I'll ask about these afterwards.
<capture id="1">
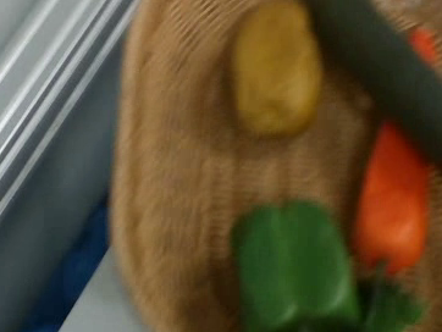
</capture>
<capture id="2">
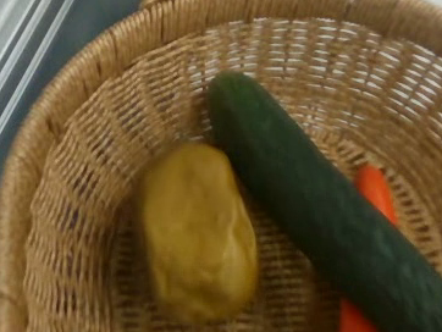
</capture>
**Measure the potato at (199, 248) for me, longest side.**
8.8 cm.

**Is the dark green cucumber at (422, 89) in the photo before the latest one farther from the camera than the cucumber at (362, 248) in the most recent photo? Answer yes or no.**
Yes.

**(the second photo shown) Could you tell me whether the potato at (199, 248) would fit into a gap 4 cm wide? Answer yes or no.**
No.

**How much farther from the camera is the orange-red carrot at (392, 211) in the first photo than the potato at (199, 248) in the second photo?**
8.9 cm.

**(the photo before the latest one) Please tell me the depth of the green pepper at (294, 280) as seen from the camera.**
39.2 cm.

